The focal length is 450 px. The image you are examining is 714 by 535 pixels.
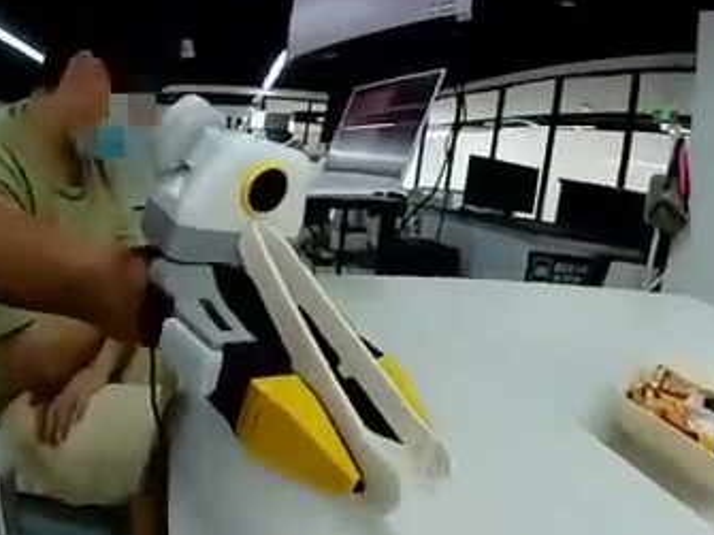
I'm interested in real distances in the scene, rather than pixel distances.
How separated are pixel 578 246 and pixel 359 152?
1.74 meters

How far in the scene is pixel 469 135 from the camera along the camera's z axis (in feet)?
17.58

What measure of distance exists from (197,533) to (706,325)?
36.08 inches

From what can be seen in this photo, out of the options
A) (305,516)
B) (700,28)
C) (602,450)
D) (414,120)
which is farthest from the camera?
(700,28)

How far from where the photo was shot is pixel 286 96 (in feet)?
19.45

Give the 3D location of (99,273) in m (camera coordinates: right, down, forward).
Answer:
(-0.144, -0.003, 0.221)

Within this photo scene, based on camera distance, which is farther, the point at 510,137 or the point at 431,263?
the point at 510,137

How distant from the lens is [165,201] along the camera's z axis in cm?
19.4

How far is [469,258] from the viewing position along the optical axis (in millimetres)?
2517

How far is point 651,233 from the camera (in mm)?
2289

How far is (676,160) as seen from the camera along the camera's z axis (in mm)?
2111

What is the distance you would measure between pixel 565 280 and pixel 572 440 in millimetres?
2176

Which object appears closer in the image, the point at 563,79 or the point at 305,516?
the point at 305,516

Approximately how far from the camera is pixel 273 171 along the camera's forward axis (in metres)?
0.20

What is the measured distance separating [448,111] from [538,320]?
558.4 cm

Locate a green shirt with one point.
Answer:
(50, 175)

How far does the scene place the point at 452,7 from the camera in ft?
2.03

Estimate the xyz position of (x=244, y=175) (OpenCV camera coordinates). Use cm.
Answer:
(-5.1, -4.2, 19.6)
